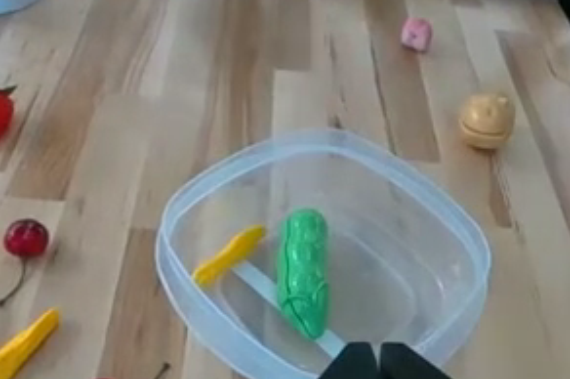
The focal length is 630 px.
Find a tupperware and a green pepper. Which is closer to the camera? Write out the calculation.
Tupperware: pixel (408, 249), depth ≈ 43.1 cm
Green pepper: pixel (305, 229), depth ≈ 39.1 cm
Compare the depths: 39.1 < 43.1
Closer to the camera: green pepper
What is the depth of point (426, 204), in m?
0.454
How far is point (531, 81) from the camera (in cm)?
59.0
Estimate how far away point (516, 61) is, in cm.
60.9
